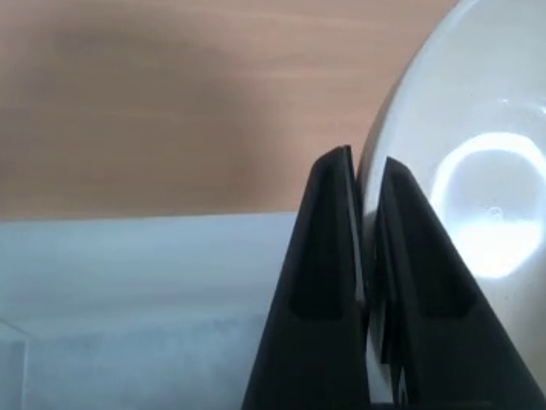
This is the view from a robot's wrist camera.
How much farther than pixel (x=503, y=134) is pixel (x=92, y=57) from the camera (inches)? Approx. 5.1 inches.
Does pixel (x=256, y=74) or pixel (x=479, y=252) sit farther from the camera? Pixel (x=256, y=74).
Find the depth of pixel (x=128, y=103). [inches] Approx. 11.2 inches.
Determine whether pixel (x=473, y=13) is positioned at a distance of less than 3 inches from the camera. Yes or no? No.
Depth estimate for pixel (x=200, y=174), please. [inches] Approx. 11.0 inches.
Kindly provide the distance between pixel (x=200, y=174) and pixel (x=503, y=134). [inches] Approx. 6.6 inches.
Please compute the straight-line distance between pixel (x=479, y=252) and pixel (x=92, y=57). [inches] Approx. 9.2 inches.
